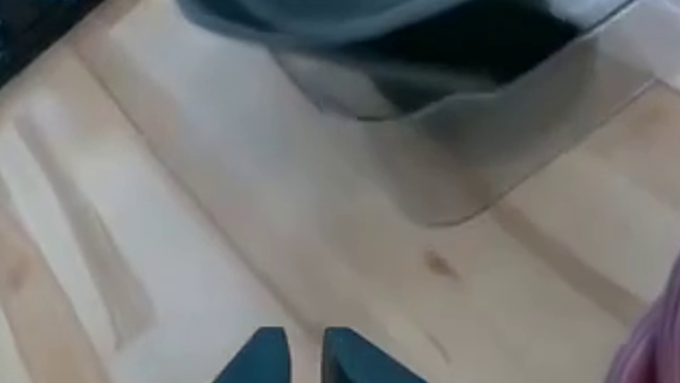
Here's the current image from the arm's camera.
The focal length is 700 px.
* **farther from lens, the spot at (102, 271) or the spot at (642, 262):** the spot at (102, 271)
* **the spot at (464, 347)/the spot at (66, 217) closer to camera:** the spot at (464, 347)
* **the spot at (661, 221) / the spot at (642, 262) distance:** 23 mm
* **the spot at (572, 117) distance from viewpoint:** 381 mm
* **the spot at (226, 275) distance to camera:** 389 mm
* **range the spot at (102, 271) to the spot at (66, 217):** 58 mm
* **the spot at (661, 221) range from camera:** 339 mm
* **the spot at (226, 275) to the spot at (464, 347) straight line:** 136 mm
